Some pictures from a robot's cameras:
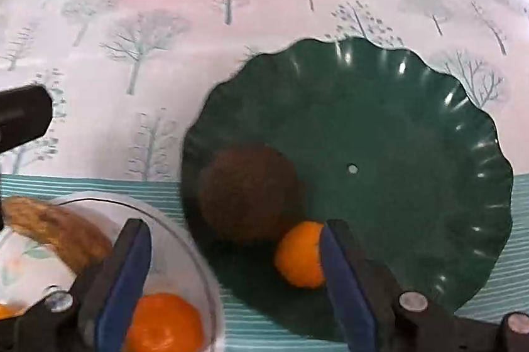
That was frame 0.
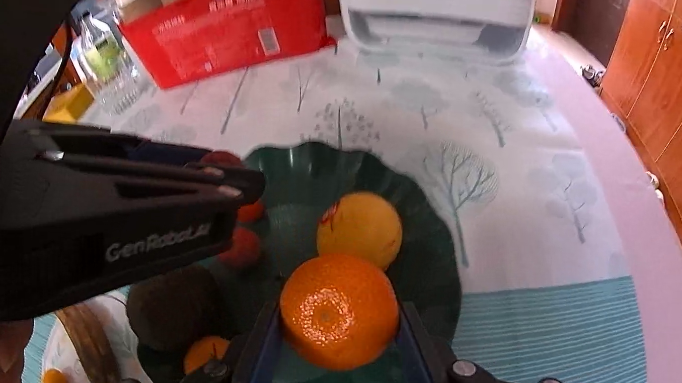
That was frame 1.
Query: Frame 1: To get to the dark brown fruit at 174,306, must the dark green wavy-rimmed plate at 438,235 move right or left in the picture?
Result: Left
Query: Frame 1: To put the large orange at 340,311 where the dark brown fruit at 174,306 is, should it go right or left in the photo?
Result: Left
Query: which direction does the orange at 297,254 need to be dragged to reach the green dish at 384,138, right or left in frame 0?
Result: Right
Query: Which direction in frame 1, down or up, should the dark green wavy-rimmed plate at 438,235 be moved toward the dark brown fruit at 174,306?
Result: Down
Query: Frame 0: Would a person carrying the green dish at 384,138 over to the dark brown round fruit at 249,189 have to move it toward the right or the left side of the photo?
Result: Left
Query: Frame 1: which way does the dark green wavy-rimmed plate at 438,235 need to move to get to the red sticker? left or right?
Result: Left
